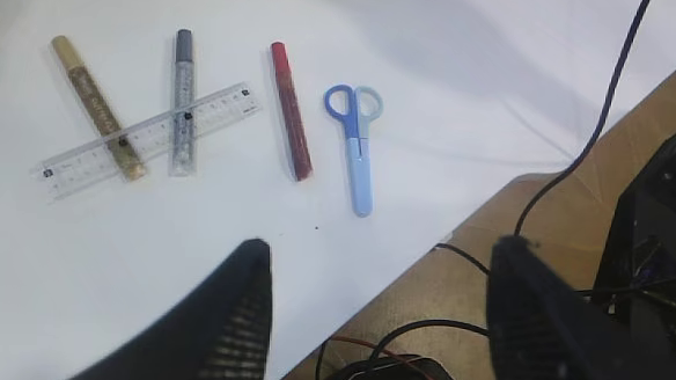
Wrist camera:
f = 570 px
Input: Turn the picture upside down. Is the scissors now to the right or left of the silver pen seen at 183,125?
Output: Left
Input: If the scissors and the silver pen seen at 183,125 are sorted by x with reverse=True, which ends up last, the scissors or the silver pen seen at 183,125?
Output: The silver pen
Input: To measure how far the red pen seen at 289,102 is from the gripper, holding the tape's zero end at the red pen seen at 289,102, which way would the tape run as seen from the camera, left or right?
Output: Right
